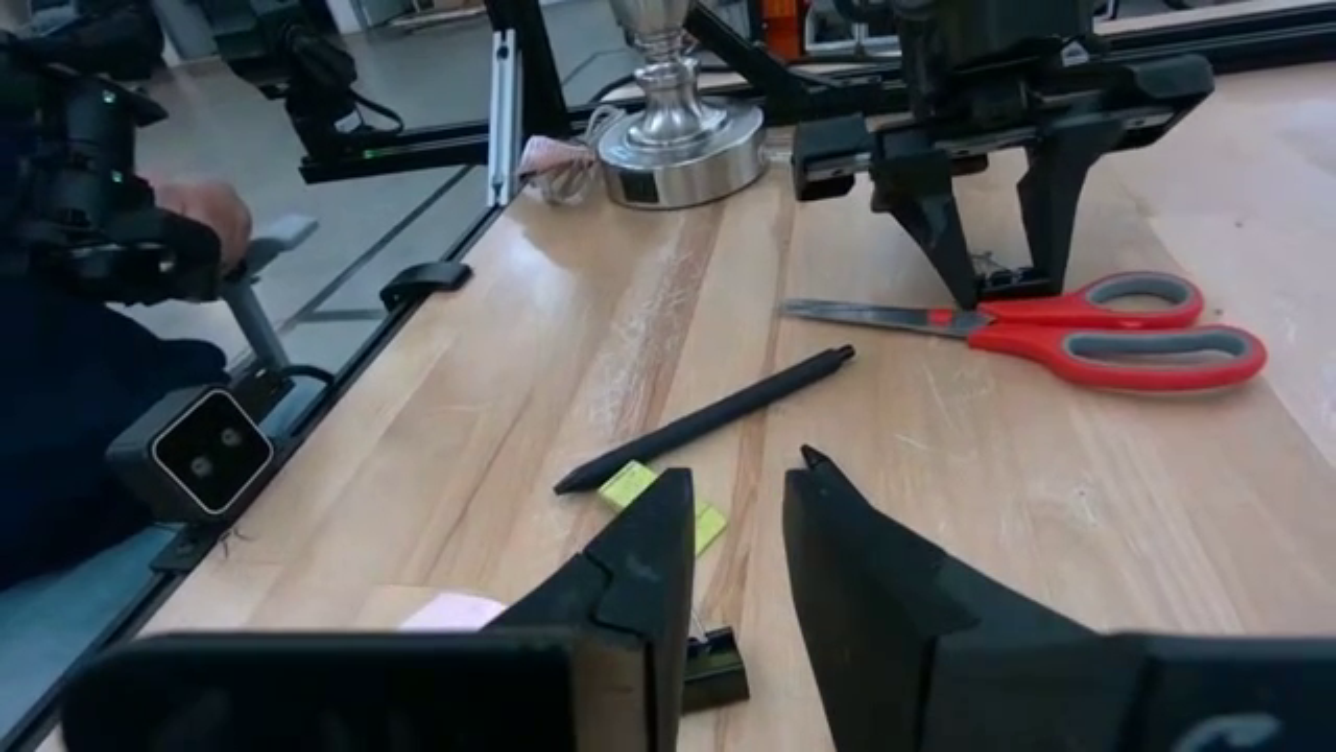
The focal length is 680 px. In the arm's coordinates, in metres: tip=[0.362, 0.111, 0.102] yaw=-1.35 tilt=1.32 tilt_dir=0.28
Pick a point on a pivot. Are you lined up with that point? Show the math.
Pivot: pixel (965, 316)
Spot straight below the gripper: below the picture
Offset right in the picture: about 0.106 m
Offset up in the picture: about 0.192 m
Picture right, in the arm's axes = (cos(yaw), sin(yaw)) = (cos(-1.35), sin(-1.35)) = (0.219, -0.976)
Picture up, in the arm's axes = (-sin(yaw), cos(yaw)) = (0.976, 0.219)
Move = offset right * picture right + offset up * picture up = 0.106 * (0.219, -0.976) + 0.192 * (0.976, 0.219) = (0.211, -0.061) m
Goal = tip + move = (0.362, 0.111) + (0.211, -0.061) = (0.573, 0.050) m
Distance to move = sqrt(0.211^2 + (-0.061)^2) = 0.220 m
Lined up (within 0.02 m)? 0.220 >= 0.02, so no
